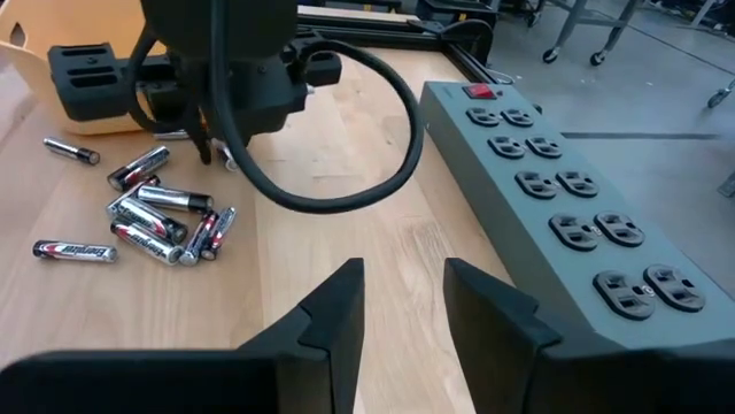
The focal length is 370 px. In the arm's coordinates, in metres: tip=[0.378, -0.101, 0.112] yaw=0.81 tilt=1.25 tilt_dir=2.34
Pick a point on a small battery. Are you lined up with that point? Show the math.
Small battery: pixel (83, 154)
Spot straight below the gripper: below the image
Error right in the image ≈ -0.221 m
Error up in the image ≈ 0.171 m
Image right, in the arm's axes = (cos(yaw), sin(yaw)) = (cos(0.81), sin(0.81)) = (0.689, 0.724)
Image up, in the arm's axes = (-sin(yaw), cos(yaw)) = (-0.724, 0.689)
Move = error right * image right + error up * image up = -0.221 * (0.689, 0.724) + 0.171 * (-0.724, 0.689) = (-0.276, -0.042) m
Target = tip + move = (0.378, -0.101) + (-0.276, -0.042) = (0.102, -0.143) m
Distance to move = sqrt((-0.276)^2 + (-0.042)^2) = 0.279 m
Lined up (within 0.02 m)? 0.279 >= 0.02, so no
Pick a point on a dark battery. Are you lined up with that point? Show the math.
Dark battery: pixel (162, 197)
Spot straight below the gripper: below the image
Error right in the image ≈ -0.147 m
Error up in the image ≈ 0.134 m
Image right, in the arm's axes = (cos(yaw), sin(yaw)) = (cos(0.81), sin(0.81)) = (0.689, 0.724)
Image up, in the arm's axes = (-sin(yaw), cos(yaw)) = (-0.724, 0.689)
Move = error right * image right + error up * image up = -0.147 * (0.689, 0.724) + 0.134 * (-0.724, 0.689) = (-0.198, -0.014) m
Target = tip + move = (0.378, -0.101) + (-0.198, -0.014) = (0.180, -0.115) m
Distance to move = sqrt((-0.198)^2 + (-0.014)^2) = 0.198 m
Lined up (within 0.02 m)? 0.198 >= 0.02, so no
